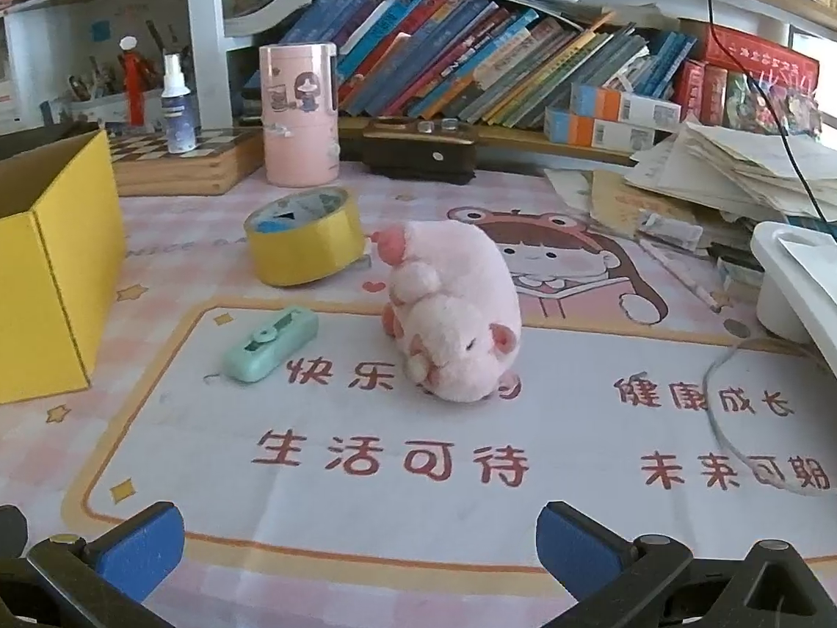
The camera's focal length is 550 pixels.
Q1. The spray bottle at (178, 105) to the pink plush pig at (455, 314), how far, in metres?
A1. distance from the spray bottle at (178, 105) to the pink plush pig at (455, 314) is roughly 0.453 metres

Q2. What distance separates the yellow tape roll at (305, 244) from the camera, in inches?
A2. The distance from the camera to the yellow tape roll at (305, 244) is 14.8 inches.

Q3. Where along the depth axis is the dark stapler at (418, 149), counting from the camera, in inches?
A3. The estimated depth of the dark stapler at (418, 149) from the camera is 22.7 inches.

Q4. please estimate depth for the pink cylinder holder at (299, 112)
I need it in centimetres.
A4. In camera coordinates, the pink cylinder holder at (299, 112) has a depth of 53.1 centimetres.

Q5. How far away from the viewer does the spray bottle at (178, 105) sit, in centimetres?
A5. The distance from the camera to the spray bottle at (178, 105) is 53.6 centimetres.

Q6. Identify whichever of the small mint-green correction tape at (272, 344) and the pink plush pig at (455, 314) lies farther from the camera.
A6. Depth comparison of the small mint-green correction tape at (272, 344) and the pink plush pig at (455, 314): the farther is the small mint-green correction tape.

